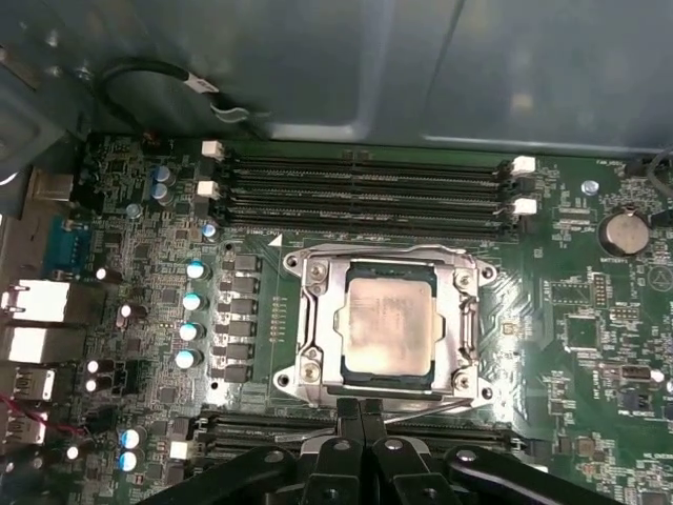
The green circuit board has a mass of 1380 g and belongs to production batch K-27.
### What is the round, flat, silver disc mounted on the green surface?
A coin cell battery

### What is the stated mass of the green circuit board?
1380 g

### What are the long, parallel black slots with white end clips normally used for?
Holding computer memory modules

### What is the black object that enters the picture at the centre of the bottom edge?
It is a robotic or hand-held gripper.

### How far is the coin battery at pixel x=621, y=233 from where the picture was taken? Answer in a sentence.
The camera's distance to the coin battery at pixel x=621, y=233 comes out to 19.7 centimeters.

